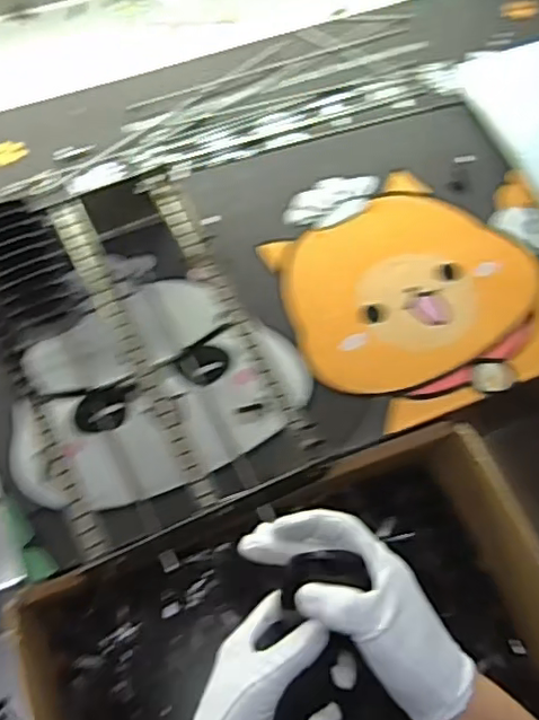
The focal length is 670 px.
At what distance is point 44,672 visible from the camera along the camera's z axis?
49.2 cm

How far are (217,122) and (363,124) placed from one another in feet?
0.50

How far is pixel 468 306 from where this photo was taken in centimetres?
62.8

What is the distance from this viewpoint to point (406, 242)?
661 millimetres

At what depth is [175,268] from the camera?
0.64 meters

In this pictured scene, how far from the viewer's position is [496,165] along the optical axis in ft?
2.31

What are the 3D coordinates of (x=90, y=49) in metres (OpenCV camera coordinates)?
(-0.202, -0.345, 0.793)

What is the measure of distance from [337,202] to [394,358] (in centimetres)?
17.7

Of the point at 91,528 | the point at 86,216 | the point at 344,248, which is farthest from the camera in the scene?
the point at 344,248

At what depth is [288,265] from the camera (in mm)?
644

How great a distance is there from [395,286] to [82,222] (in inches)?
11.28

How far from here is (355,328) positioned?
0.61 metres

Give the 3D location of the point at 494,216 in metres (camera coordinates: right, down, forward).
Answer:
(0.220, -0.137, 0.678)

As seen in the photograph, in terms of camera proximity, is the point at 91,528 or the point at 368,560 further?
the point at 91,528

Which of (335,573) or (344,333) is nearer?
(335,573)

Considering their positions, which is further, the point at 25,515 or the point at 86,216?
the point at 86,216

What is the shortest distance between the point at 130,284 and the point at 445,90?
0.40 metres

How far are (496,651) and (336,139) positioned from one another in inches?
20.25

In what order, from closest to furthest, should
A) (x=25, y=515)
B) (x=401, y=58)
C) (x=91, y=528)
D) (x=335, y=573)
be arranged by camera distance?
(x=335, y=573) < (x=91, y=528) < (x=25, y=515) < (x=401, y=58)

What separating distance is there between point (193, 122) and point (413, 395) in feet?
1.20

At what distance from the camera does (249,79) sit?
0.75 meters

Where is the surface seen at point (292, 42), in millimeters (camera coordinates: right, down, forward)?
(25, -345, 781)

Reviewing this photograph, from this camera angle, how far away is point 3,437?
54.1cm
